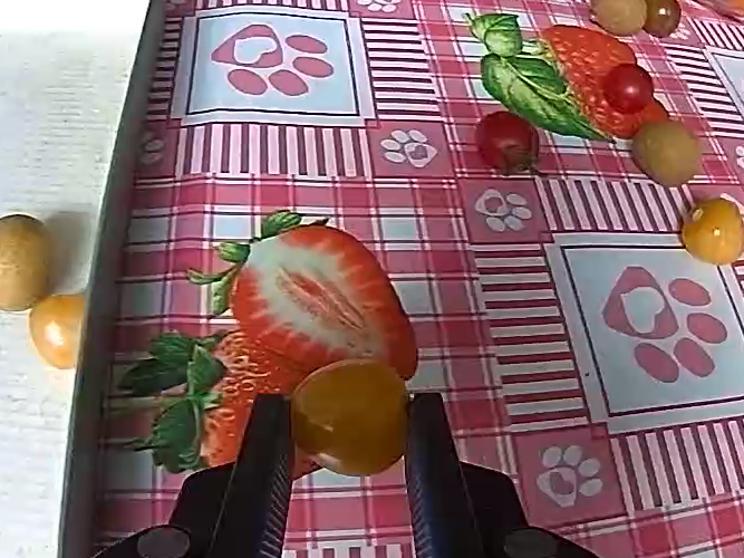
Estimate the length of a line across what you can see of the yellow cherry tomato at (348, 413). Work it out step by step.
Physical span ~ 2.0 cm
Endpoints: (348, 359), (348, 474)
Span in pixels = 474 - 359 = 115 px
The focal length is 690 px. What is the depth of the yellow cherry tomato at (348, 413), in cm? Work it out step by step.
Distance = focal length * physical span / span in pixels = 690 * 2.0 / 115 = 12.0 cm
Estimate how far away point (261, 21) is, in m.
0.279
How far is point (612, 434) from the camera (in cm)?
18.5
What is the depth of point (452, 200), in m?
0.232
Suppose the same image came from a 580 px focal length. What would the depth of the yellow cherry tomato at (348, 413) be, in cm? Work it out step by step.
Distance = focal length * physical span / span in pixels = 580 * 2.0 / 115 = 10.1 cm
